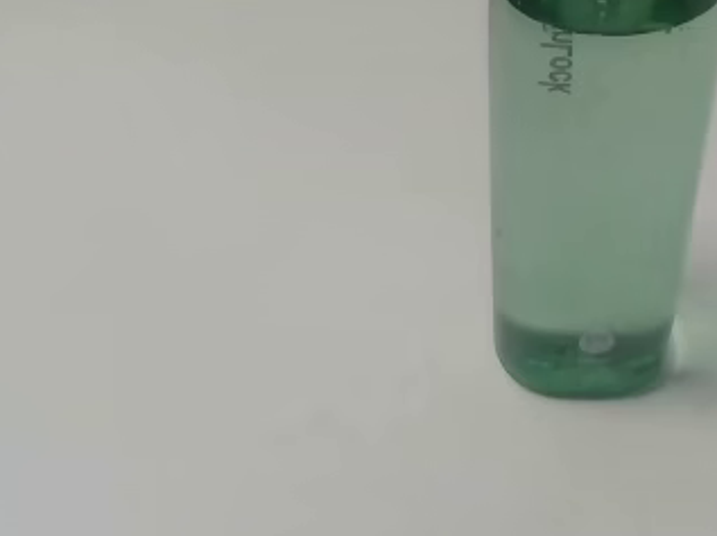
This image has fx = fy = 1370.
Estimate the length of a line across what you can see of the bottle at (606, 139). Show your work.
Physical span: about 6.1 cm
Edges: (491, 139), (704, 139)
Span in the image = 704 - 491 = 213 px
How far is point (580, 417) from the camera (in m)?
0.47
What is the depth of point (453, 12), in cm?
61.8
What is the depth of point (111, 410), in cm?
47.4
